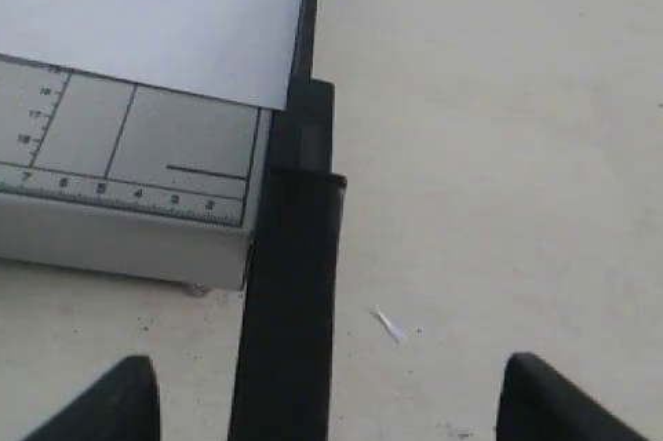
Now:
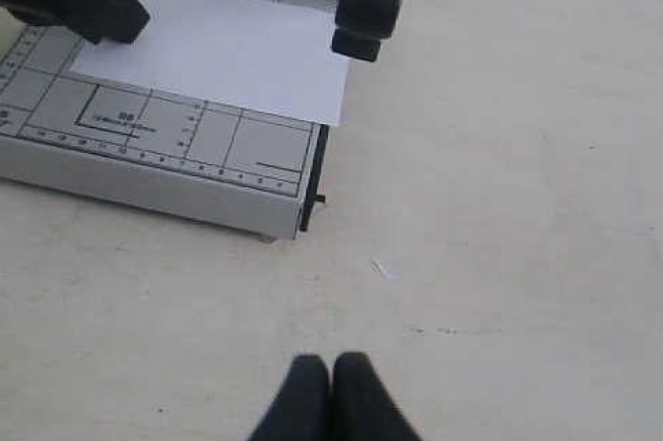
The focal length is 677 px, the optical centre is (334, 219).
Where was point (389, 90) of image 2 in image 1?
[369, 32]
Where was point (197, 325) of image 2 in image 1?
out of view
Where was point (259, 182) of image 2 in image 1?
[173, 203]
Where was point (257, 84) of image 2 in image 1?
[163, 28]
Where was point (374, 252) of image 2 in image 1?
[373, 297]
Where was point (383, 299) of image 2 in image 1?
[396, 381]
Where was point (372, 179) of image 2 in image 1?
[358, 173]
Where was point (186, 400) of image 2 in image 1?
out of view
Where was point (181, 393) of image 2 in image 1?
out of view
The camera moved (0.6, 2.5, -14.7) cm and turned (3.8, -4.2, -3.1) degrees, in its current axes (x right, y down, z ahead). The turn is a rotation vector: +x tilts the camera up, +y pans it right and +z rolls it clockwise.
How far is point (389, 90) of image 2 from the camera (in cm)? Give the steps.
In image 1: (369, 32)
Lens distortion: small
Corrected for the turn = (369, 32) rotated by (-3.8, 4.2, 3.1) degrees = (427, 82)
Parallax in x = 427 − 389 = 38 px
Pixels from centre = 427 − 334 = 93 px
Depth = (focal length × move right − pixels from centre × move ahead) / parallax = (677 × 0.6 − 93 × (-14.7)) / 38 = (406.2 − (-1367.1)) / 38 = 1773.3 / 38 = 46.7 cm
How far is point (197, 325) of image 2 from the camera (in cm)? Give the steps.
In image 1: out of view, so can't triangulate
Depth by eye ≈ 32.9 cm
